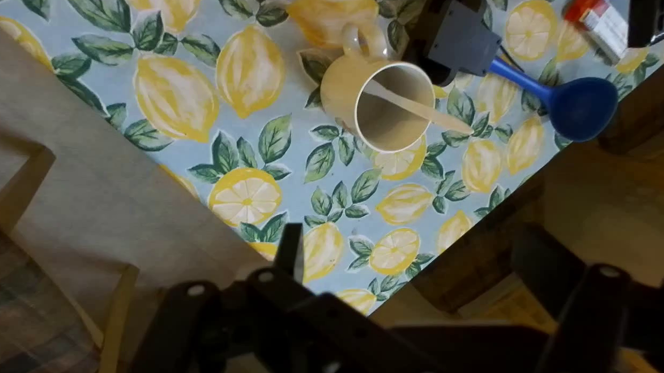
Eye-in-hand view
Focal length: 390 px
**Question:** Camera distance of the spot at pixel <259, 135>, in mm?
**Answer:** 419 mm.

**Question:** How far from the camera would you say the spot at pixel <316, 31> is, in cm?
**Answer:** 39.6 cm.

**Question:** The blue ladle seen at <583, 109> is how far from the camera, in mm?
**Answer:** 515 mm.

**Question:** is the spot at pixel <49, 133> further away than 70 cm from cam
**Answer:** Yes.

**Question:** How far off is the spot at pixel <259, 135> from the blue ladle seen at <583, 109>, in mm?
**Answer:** 423 mm.

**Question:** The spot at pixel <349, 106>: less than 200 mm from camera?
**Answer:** No.

